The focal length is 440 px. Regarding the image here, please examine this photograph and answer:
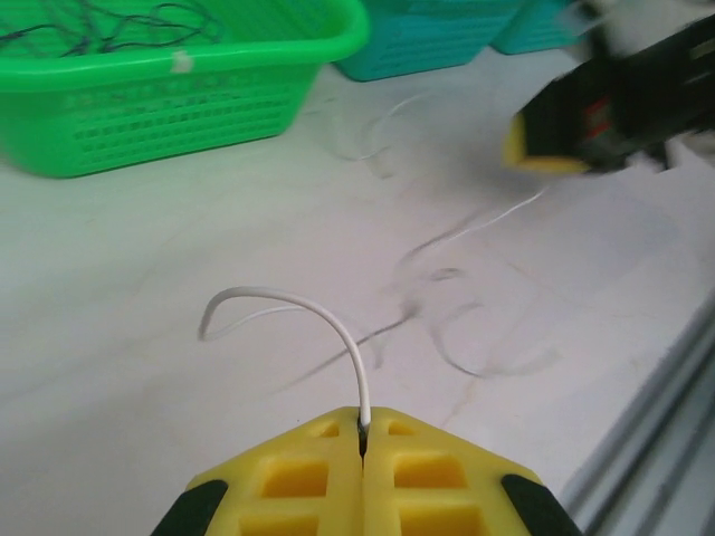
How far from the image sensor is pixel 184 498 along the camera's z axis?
0.060 meters

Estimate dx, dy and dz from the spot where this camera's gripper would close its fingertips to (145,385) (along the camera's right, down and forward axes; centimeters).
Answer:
(-10.4, 2.3, 11.8)

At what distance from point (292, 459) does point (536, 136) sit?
0.285 m

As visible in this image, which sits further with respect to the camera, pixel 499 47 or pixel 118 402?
pixel 499 47

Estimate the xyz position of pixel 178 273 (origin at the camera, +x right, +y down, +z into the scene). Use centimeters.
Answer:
(-10.3, 0.3, 25.1)

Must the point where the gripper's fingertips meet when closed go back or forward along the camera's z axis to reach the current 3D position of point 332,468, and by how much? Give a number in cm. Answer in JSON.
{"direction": "back", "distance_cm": 2.4}

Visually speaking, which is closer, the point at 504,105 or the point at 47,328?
the point at 47,328

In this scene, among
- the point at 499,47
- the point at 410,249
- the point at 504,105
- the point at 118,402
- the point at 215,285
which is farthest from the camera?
the point at 499,47

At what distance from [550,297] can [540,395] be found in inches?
3.39

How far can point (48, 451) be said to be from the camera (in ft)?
0.607

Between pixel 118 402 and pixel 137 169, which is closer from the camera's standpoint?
pixel 118 402

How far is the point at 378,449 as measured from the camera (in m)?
0.072

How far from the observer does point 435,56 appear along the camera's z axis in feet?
1.486

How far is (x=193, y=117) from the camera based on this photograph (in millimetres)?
269

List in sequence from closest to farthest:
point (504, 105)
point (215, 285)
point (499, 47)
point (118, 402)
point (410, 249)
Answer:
point (118, 402)
point (215, 285)
point (410, 249)
point (504, 105)
point (499, 47)

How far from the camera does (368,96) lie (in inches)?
16.39

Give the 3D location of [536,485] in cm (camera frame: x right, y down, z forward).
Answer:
(2.5, 3.1, 6.1)

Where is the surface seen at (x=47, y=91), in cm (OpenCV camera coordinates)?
(-13.2, -7.5, 18.4)

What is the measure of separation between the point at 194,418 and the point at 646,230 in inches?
17.21

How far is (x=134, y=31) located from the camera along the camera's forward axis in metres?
0.359

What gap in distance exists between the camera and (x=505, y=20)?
1.541ft

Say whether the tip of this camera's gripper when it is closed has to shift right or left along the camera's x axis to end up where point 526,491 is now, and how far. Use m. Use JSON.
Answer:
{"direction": "right", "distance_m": 0.022}

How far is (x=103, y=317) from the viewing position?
22.4cm

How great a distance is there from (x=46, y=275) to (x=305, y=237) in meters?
0.147

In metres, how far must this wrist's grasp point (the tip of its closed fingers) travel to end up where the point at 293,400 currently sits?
0.144

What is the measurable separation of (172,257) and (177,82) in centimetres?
9.7

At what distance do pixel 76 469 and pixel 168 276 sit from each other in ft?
0.340
